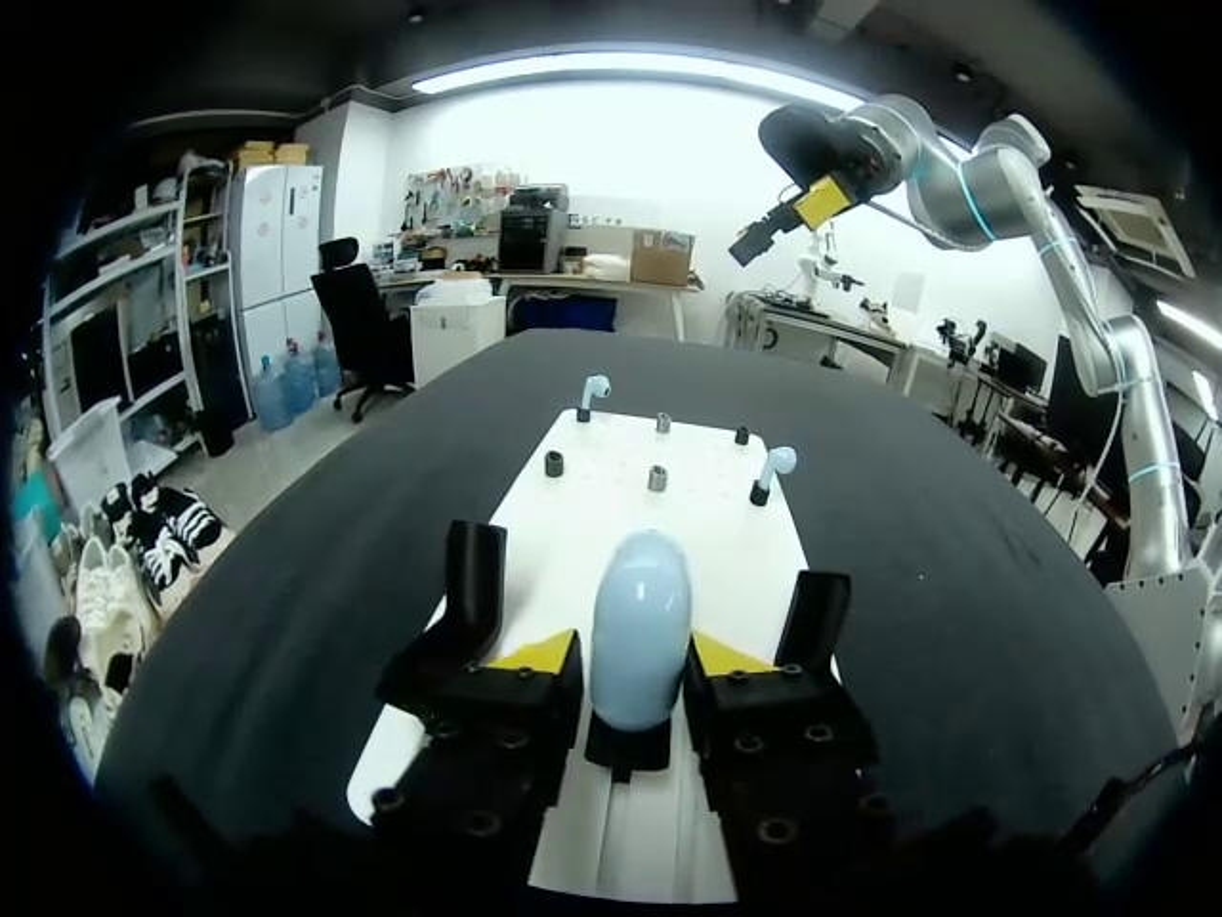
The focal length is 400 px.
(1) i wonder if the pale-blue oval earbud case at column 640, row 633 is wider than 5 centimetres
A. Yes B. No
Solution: B
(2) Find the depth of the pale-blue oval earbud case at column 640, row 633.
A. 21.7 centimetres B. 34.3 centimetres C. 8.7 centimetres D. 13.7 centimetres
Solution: C
